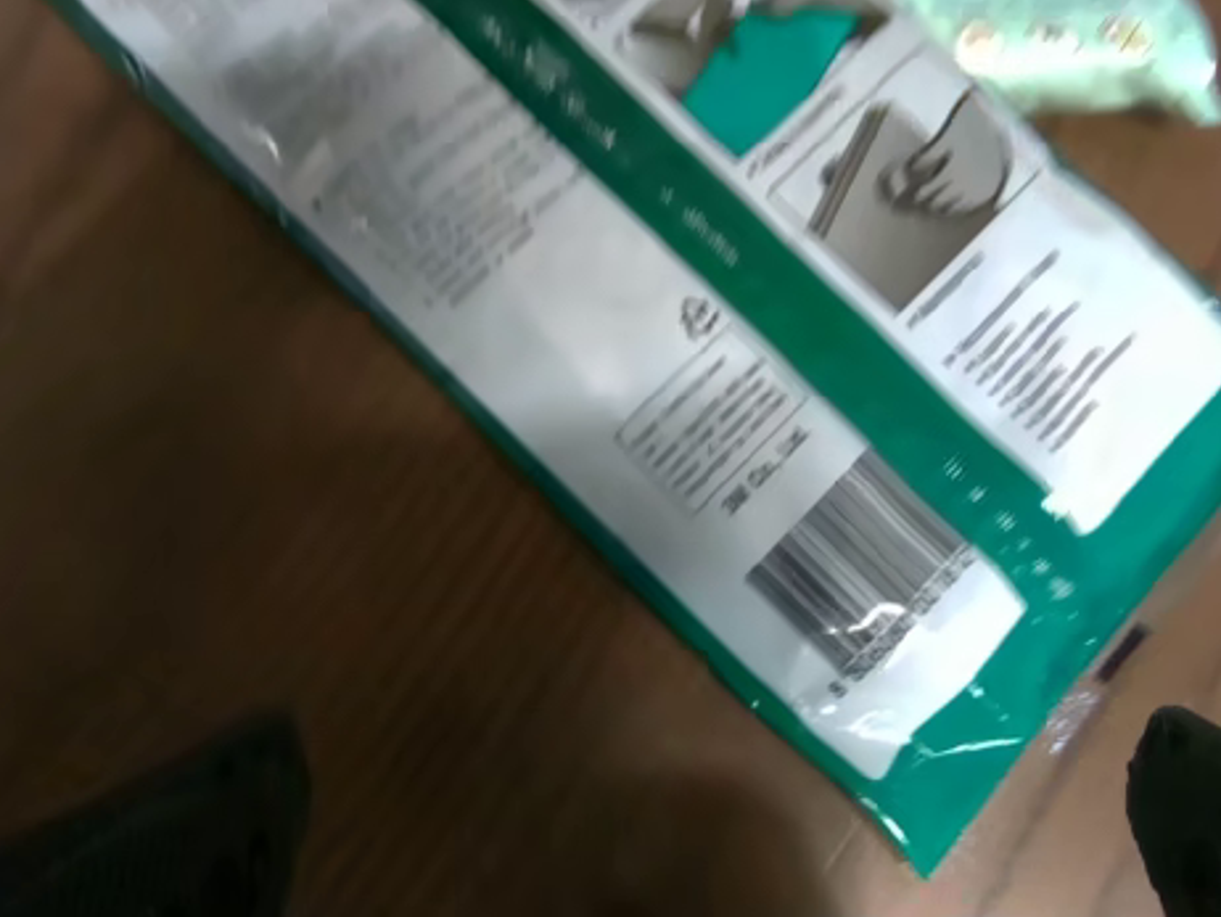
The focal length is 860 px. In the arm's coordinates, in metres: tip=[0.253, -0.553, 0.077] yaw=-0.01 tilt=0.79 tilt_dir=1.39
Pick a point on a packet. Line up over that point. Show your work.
Packet: at (862, 384)
Where the gripper would land: (638, 745)
Error right in the image ≈ 0.042 m
Error up in the image ≈ 0.072 m
Image right, in the arm's axes = (cos(yaw), sin(yaw)) = (cos(-0.01), sin(-0.01)) = (1.000, -0.010)
Image up, in the arm's axes = (-sin(yaw), cos(yaw)) = (0.010, 1.000)
Move = error right × image right + error up × image up = 0.042 × (1.000, -0.010) + 0.072 × (0.010, 1.000) = (0.043, 0.072) m
New position = tip + move = (0.253, -0.553) + (0.043, 0.072) = (0.296, -0.481) m
Length of the move = √(0.043² + 0.072²) = 0.084 m
Lined up to begin with (within 0.02 m)? 0.084 ≥ 0.02, so no
